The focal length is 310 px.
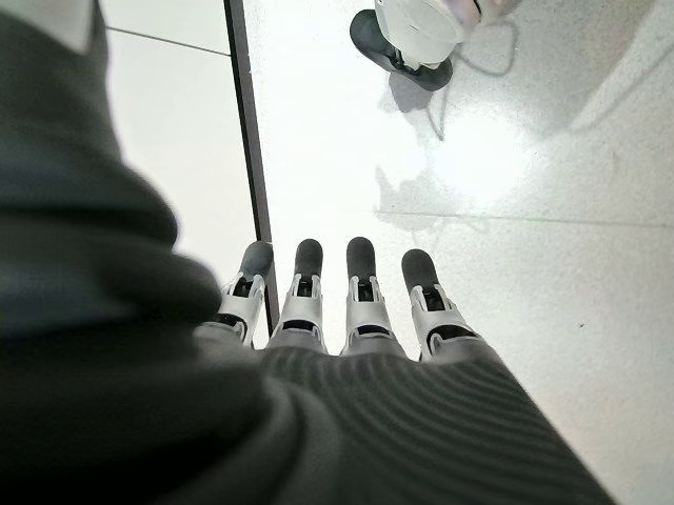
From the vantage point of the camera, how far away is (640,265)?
475 mm

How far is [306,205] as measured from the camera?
670 mm

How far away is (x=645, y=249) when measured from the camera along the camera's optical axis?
466 mm

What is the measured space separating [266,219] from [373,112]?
311mm

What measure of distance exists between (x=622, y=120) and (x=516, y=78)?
0.156 metres

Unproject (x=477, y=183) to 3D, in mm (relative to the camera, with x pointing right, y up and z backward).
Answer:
(288, 121, -532)

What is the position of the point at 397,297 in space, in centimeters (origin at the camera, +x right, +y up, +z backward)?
(18.9, -9.2, -66.5)

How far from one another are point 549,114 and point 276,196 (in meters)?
0.493

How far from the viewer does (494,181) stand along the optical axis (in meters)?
0.522

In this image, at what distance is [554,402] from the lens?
60.8 centimetres

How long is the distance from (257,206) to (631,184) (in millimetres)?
624

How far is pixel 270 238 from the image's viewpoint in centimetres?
72.4

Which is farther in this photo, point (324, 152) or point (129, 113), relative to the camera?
point (324, 152)

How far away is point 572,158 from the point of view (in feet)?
1.540

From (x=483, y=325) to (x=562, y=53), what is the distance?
0.460 metres

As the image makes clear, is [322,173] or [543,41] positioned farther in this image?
[322,173]

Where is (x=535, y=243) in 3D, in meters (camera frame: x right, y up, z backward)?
(0.385, 0.018, -0.528)

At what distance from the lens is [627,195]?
0.455 meters

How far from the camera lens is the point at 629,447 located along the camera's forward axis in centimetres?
57.7

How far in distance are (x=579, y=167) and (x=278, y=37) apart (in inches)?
21.47
